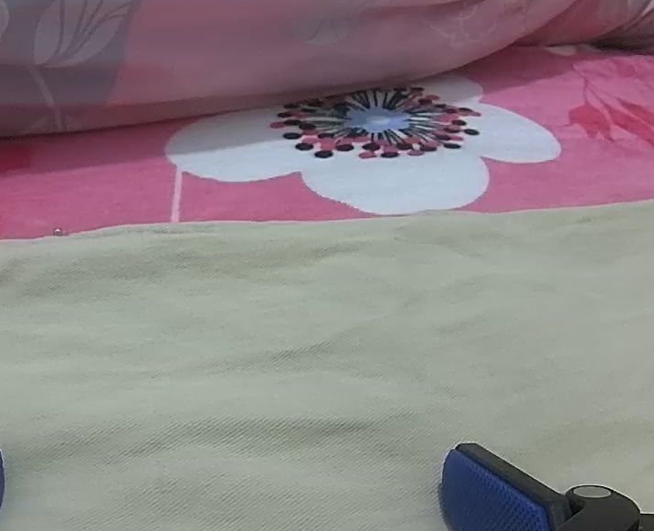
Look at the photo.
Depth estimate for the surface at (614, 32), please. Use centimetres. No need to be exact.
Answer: 72cm or so.
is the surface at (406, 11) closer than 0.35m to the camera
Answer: No.
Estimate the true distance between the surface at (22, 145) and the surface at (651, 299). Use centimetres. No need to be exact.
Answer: About 34cm apart.
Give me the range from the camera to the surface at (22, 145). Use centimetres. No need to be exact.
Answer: Roughly 37cm from the viewpoint.
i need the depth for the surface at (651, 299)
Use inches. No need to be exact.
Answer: The depth is 8in.
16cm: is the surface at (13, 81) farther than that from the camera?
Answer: Yes.
